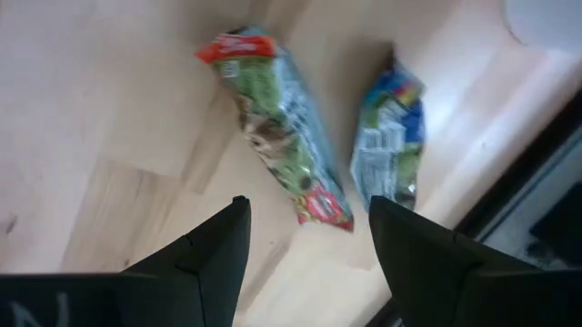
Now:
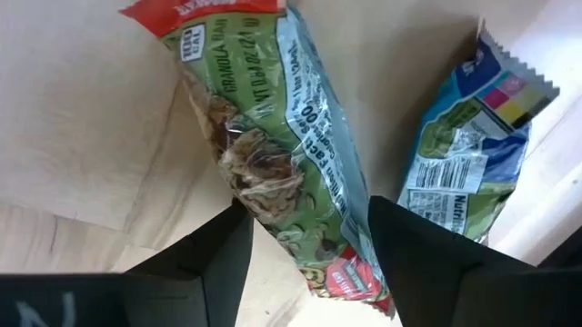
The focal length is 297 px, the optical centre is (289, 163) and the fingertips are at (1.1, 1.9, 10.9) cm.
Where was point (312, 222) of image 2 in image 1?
[297, 166]
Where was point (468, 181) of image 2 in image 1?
[396, 143]
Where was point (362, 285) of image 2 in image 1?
[331, 210]
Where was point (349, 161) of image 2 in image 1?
[318, 131]
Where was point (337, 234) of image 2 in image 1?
[313, 174]
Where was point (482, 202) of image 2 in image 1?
[407, 156]
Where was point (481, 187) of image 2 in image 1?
[405, 146]
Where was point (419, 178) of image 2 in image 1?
[365, 142]
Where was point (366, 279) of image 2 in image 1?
[334, 206]
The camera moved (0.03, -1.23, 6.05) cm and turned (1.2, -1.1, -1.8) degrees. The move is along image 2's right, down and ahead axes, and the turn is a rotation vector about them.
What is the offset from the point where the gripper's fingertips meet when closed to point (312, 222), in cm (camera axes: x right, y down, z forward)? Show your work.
In image 1: (297, 166)
Lens distortion: small
Corrected for the turn = (297, 166) rotated by (-1.2, 1.1, 1.8) degrees = (303, 173)
Parallax in y = 173 - 222 = -49 px
Pixels from centre = 173 - 163 = 10 px
Depth = (focal length * move down - pixels from centre * move ahead) / parallax = (297 * (-1.23) - 10 * 6.05) / (-49) = (-365.31 - 60.5) / (-49) = -425.81 / (-49) = 8.7 cm
Right of the camera = (x - centre x) * depth / focal length = (312 - 289) * 8.7 / 297 = 0.7 cm
Down from the camera = (y - centre y) * depth / focal length = (222 - 163) * 8.7 / 297 = 1.7 cm
From the fingertips = (right, down, depth) - fingertips = (0.7, 1.7, 8.7) - (1.1, 1.9, 10.9) = (-0.4, -0.2, -2.2) cm
If I closed now, would that point be between the fingertips? yes
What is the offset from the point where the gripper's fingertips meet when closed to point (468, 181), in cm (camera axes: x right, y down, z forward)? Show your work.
In image 1: (396, 143)
Lens distortion: small
Corrected for the turn = (396, 143) rotated by (-1.2, 1.1, 1.8) degrees = (403, 153)
Parallax in x = 403 - 468 = -65 px
Pixels from centre = 403 - 289 = 114 px
Depth = (focal length * move right - pixels from centre * move ahead) / parallax = (297 * 0.03 - 114 * 6.05) / (-65) = (8.91 - 689.7) / (-65) = -680.79 / (-65) = 10.5 cm
Right of the camera = (x - centre x) * depth / focal length = (468 - 289) * 10.5 / 297 = 6.3 cm
Down from the camera = (y - centre y) * depth / focal length = (181 - 163) * 10.5 / 297 = 0.6 cm
From the fingertips = (right, down, depth) - fingertips = (6.3, 0.6, 10.5) - (1.1, 1.9, 10.9) = (5.2, -1.3, -0.4) cm
If I closed now, would that point be between the fingertips? no
